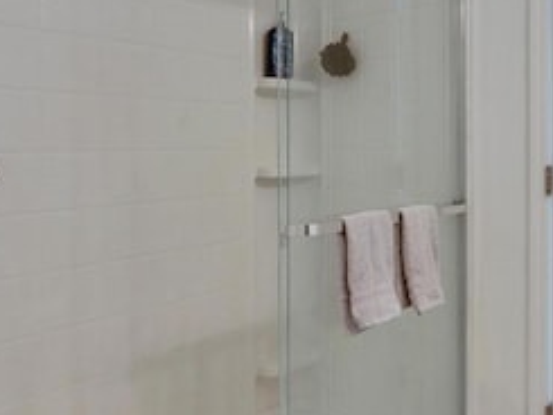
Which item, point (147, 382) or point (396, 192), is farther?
point (147, 382)

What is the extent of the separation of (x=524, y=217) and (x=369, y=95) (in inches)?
26.0

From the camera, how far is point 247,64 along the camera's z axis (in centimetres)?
241

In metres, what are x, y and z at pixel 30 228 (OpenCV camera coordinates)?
(-0.66, 0.04, 2.00)

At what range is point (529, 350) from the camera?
6.31 feet

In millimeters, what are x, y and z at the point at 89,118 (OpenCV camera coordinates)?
(-548, -286, 2076)

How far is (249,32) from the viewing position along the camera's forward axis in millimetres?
2395

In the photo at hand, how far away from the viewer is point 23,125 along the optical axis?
6.40 ft

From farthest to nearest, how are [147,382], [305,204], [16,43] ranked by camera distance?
[147,382] > [16,43] > [305,204]

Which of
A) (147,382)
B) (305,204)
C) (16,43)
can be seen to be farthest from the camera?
(147,382)

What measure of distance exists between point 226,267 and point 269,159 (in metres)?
0.43

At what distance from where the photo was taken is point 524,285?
193 cm

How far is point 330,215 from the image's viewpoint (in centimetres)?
164

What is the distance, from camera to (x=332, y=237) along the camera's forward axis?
5.43 feet

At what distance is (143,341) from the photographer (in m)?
2.27

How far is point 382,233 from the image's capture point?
1716 mm

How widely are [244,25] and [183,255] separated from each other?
0.87 metres

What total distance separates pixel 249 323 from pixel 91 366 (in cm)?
59

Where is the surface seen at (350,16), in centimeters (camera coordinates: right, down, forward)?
(20, -52, 164)

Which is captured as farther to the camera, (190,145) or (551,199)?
(190,145)

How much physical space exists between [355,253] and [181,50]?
1039 millimetres

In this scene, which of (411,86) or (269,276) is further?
(269,276)

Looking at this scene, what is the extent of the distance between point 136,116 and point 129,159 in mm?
142
